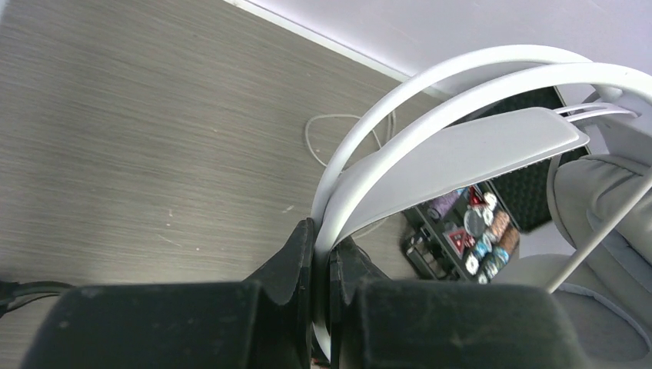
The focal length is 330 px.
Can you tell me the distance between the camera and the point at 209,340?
0.098 ft

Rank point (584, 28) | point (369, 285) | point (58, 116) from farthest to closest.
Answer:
point (584, 28) → point (58, 116) → point (369, 285)

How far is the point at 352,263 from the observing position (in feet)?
0.299

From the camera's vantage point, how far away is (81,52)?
456 millimetres

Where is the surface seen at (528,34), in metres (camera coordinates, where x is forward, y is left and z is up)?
(0.591, -0.364, 0.273)

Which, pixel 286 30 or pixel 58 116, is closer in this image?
pixel 58 116

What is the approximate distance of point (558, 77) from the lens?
0.098 metres

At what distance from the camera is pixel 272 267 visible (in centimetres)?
8.9

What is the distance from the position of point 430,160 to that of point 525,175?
786 millimetres

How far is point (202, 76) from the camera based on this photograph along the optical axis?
0.532 meters

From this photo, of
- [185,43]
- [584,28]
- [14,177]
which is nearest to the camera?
[14,177]

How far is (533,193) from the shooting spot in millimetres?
779

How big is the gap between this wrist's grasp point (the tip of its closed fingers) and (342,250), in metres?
0.047

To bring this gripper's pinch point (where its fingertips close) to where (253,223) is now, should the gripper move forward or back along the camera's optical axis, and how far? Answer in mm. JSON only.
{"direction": "forward", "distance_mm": 397}

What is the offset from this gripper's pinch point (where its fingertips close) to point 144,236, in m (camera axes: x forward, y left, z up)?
(0.319, 0.254, -0.053)

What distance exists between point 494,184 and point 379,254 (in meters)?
0.347

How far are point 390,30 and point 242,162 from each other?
1.232 ft

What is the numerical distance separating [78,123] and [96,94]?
0.156 feet

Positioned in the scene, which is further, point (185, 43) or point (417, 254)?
point (417, 254)

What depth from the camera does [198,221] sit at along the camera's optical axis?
0.505 meters

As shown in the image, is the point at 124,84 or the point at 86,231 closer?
the point at 86,231

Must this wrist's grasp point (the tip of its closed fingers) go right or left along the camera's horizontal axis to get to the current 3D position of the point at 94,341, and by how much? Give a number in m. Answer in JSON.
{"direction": "left", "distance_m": 0.019}

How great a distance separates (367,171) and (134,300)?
0.078 metres

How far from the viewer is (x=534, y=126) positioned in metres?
0.106

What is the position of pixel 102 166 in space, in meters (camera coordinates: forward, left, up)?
(0.453, 0.307, 0.028)

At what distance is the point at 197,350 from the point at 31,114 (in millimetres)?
547

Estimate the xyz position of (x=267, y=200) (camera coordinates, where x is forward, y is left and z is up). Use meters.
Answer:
(0.562, 0.098, -0.023)
